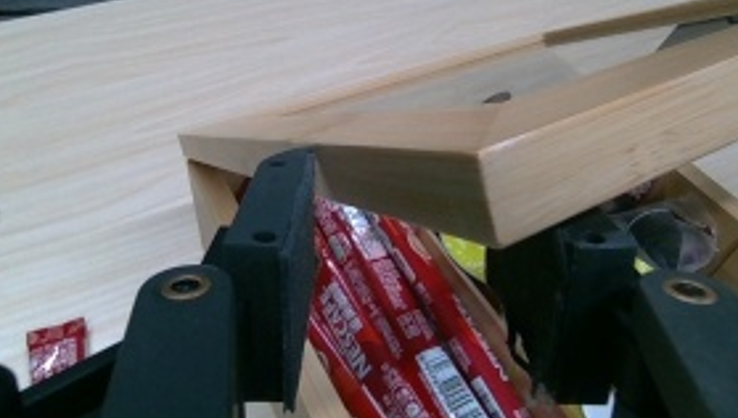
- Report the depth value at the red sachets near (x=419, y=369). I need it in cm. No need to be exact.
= 22
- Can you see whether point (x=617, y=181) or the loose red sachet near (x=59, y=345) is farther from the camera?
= loose red sachet near (x=59, y=345)
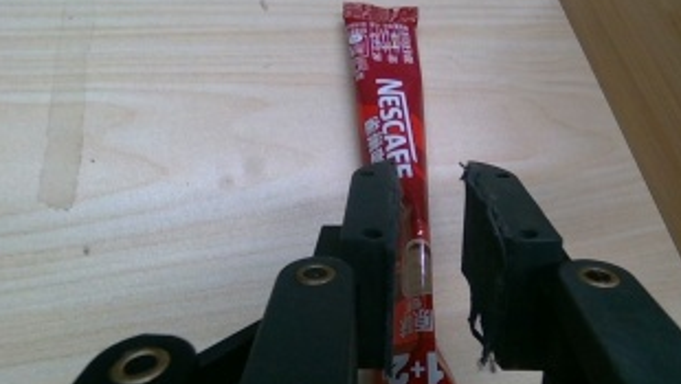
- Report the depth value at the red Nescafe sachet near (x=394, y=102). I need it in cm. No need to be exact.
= 14
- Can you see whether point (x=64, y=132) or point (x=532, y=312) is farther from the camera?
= point (x=64, y=132)
